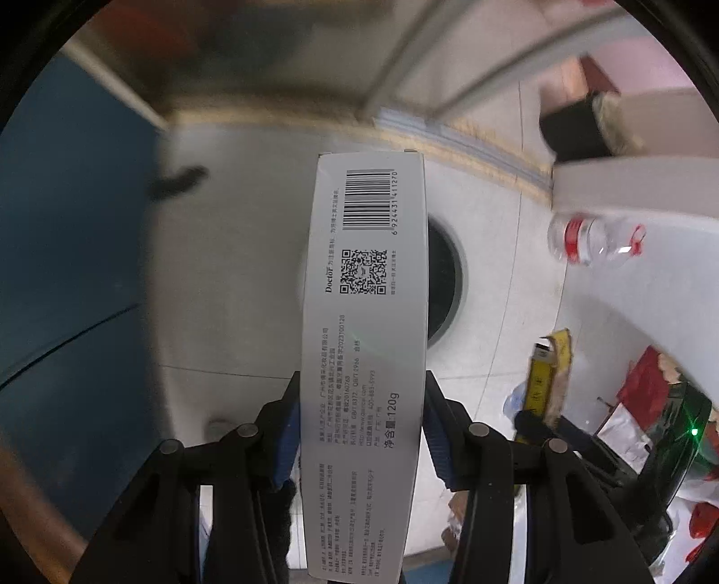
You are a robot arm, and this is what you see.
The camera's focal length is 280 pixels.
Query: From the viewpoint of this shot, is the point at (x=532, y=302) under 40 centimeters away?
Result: Nope
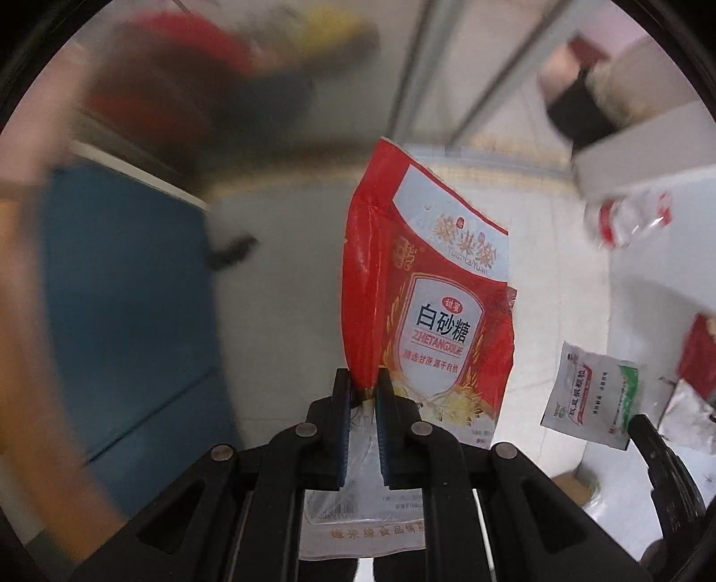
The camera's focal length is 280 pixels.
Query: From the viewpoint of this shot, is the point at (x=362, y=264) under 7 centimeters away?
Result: Nope
